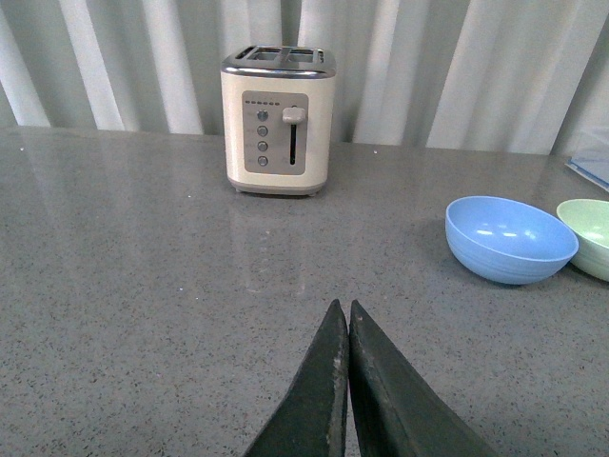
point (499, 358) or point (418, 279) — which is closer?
point (499, 358)

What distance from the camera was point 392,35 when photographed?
662mm

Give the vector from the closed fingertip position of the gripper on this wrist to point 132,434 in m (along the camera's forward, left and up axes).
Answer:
(0.152, 0.124, -0.114)

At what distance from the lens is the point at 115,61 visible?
2.404 ft

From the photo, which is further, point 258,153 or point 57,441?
point 258,153

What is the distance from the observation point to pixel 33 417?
10.28 inches

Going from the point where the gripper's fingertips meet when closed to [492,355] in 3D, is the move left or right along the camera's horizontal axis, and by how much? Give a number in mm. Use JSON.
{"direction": "right", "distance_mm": 153}

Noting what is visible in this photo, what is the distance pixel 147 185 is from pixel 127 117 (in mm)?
299

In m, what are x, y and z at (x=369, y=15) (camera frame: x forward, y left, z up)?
(0.662, -0.115, 0.384)

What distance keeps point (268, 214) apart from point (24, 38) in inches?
24.88

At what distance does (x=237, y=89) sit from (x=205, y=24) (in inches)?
13.01

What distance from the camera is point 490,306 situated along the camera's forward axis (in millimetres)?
378

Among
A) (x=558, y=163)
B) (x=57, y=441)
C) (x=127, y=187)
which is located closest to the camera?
(x=57, y=441)

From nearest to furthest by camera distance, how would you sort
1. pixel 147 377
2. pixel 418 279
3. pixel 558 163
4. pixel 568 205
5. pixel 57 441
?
pixel 57 441
pixel 147 377
pixel 418 279
pixel 568 205
pixel 558 163

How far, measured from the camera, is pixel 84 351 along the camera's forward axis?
0.309 meters

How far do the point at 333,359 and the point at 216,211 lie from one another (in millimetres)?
467

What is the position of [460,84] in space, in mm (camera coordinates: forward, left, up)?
(714, -295, 284)

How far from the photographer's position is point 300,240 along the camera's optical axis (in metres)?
0.468

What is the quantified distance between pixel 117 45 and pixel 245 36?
0.256 metres

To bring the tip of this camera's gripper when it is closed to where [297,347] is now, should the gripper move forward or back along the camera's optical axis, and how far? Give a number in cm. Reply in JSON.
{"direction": "forward", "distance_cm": 22.3}

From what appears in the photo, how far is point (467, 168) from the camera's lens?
70.5 centimetres

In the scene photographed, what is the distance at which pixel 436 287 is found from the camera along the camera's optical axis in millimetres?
400

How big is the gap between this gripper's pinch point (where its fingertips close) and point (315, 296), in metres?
0.282

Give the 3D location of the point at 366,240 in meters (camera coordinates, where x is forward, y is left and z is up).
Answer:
(0.473, -0.078, -0.008)

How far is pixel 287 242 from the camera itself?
46.2 cm

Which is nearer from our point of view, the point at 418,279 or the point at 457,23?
the point at 418,279

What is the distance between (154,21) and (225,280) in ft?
1.810
